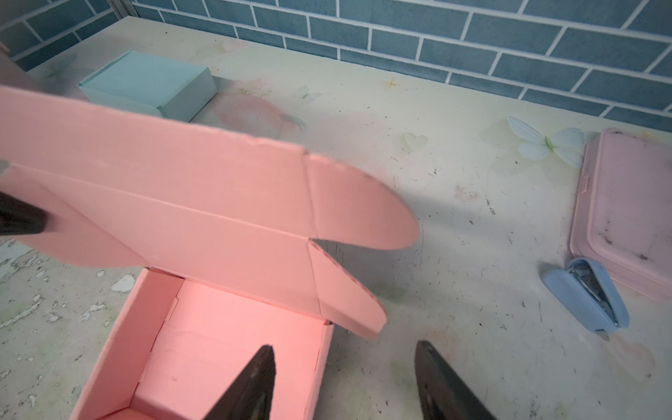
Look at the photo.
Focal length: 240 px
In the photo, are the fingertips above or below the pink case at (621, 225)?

below

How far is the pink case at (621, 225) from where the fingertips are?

around 12.8 in

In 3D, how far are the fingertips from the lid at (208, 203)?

around 2.9 in

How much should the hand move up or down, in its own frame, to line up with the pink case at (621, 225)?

1.0 in down

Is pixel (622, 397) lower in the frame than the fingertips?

yes

